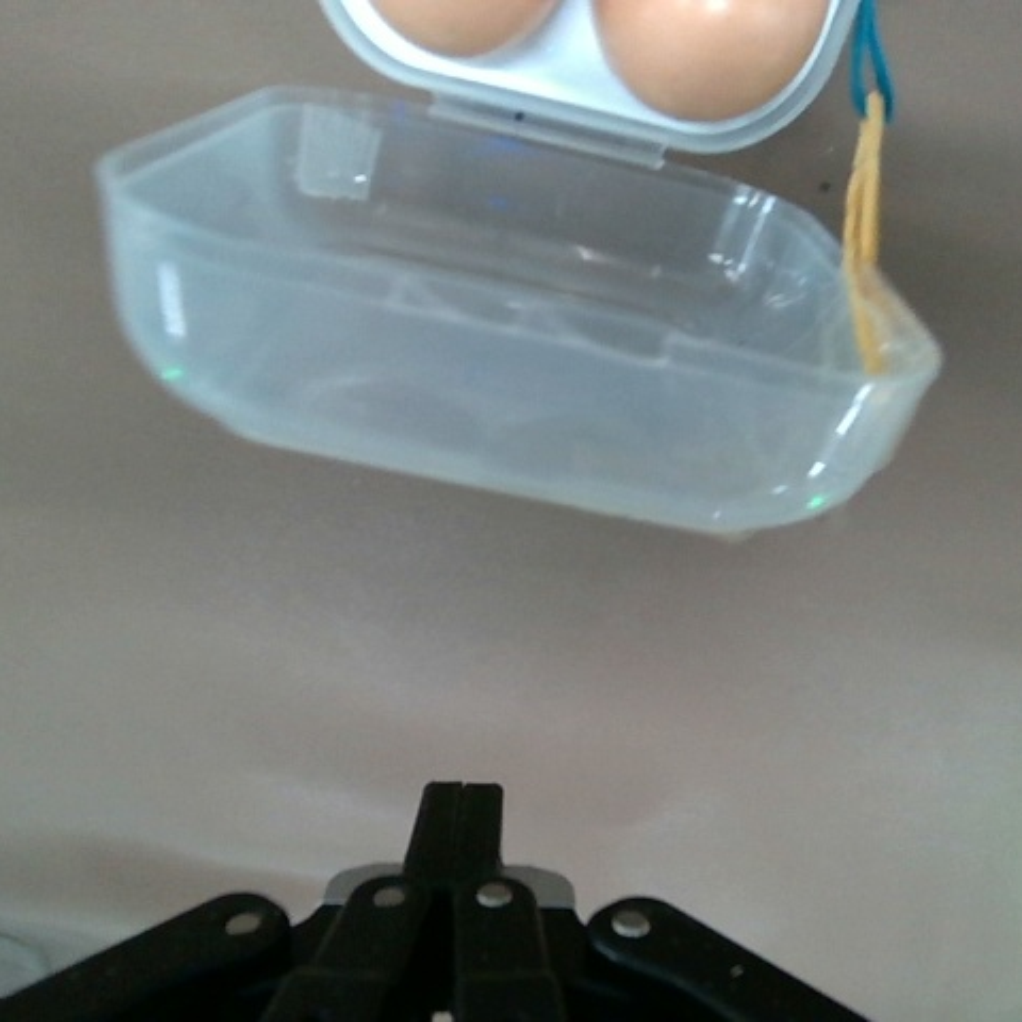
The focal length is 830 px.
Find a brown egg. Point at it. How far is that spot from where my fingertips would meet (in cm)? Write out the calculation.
Where the fingertips would meet: pixel (461, 832), depth ~ 16.4 cm
Brown egg: pixel (699, 58), depth ~ 14.2 cm
Forward = object depth - fingertip depth = 14.2 - 16.4 = -2.2 cm
Right of the fingertips ~ 4.3 cm
Down from the fingertips ~ -14.2 cm
Straight-line distance = sqrt(forward**2 + right**2 + down**2) = sqrt((-2.2)**2 + 4.3**2 + (-14.2)**2) = 15.0 cm
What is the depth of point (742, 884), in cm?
41.6
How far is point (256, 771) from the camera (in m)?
0.377
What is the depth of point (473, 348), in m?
0.126
